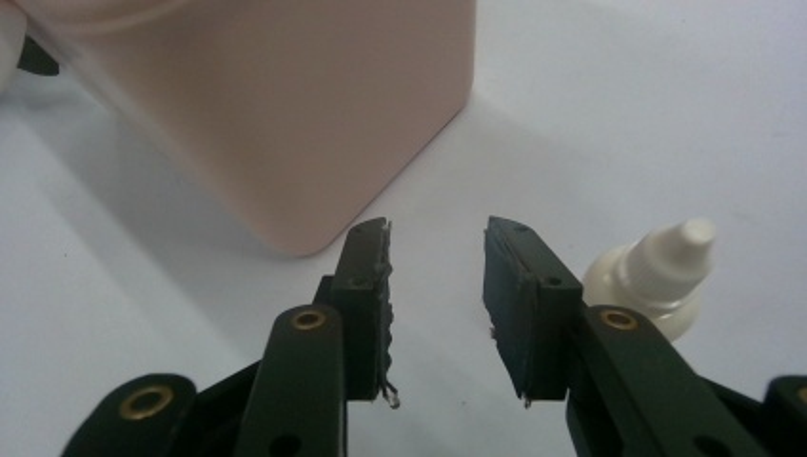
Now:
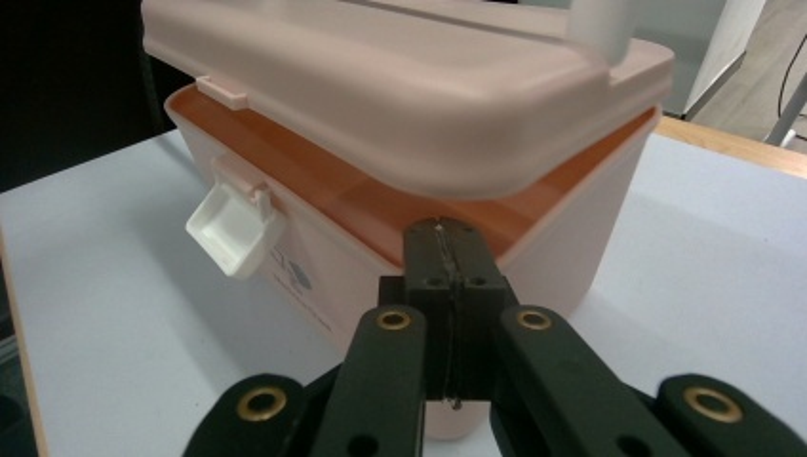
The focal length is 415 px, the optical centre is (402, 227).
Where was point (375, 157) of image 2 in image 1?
out of view
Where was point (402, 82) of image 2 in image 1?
out of view
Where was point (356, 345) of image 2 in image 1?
on the gripper
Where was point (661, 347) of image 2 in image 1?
[537, 144]
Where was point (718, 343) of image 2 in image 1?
[598, 133]
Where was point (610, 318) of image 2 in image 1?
[489, 122]
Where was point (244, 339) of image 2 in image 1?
[114, 189]
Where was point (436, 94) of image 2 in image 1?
out of view
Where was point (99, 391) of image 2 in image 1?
out of view
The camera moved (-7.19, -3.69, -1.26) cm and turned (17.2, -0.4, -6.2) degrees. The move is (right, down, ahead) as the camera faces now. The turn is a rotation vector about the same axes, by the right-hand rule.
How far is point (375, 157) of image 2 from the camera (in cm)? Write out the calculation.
Match in image 1: out of view, so can't triangulate
Depth ≈ 8.8 cm
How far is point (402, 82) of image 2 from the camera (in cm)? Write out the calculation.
Match in image 1: out of view, so can't triangulate
Depth ≈ 7.9 cm
